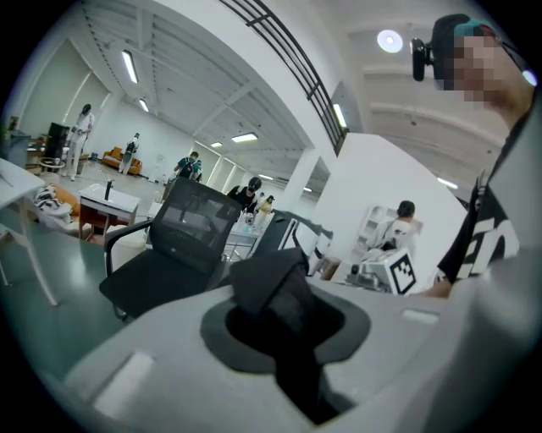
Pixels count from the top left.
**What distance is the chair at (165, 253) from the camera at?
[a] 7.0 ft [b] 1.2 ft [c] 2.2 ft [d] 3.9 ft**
c

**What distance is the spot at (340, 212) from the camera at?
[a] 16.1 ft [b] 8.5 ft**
b

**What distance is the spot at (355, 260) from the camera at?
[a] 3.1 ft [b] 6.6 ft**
b

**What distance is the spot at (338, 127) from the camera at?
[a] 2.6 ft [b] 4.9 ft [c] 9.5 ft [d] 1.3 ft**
c

